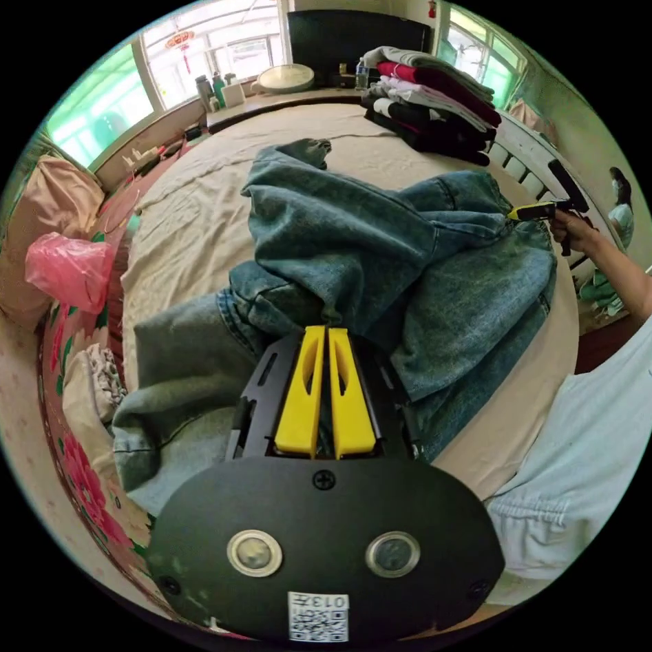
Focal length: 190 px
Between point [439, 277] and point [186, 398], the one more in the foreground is point [186, 398].
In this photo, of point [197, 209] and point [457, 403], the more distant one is point [197, 209].
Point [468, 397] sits 20.1 centimetres from the camera.
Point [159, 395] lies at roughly 18.0 centimetres from the camera.
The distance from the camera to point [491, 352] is 21.2 centimetres.
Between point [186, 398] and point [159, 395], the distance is 4.3 centimetres.
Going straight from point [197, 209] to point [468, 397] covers 61.4 centimetres.
